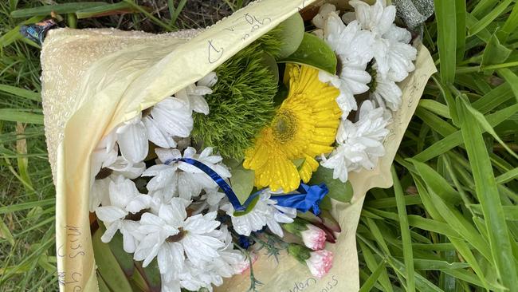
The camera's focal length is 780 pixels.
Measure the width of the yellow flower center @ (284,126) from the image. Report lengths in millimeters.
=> Approximately 28 millimeters.
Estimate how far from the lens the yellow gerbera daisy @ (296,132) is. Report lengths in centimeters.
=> It's roughly 66 centimeters from the lens.
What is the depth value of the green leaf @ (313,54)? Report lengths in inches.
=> Close to 25 inches.
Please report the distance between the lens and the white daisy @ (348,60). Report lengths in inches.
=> The camera is 25 inches from the white daisy @ (348,60).
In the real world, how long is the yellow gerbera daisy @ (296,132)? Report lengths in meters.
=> I'd say 0.10 meters.
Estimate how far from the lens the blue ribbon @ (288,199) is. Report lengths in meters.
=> It's roughly 0.68 meters from the lens.
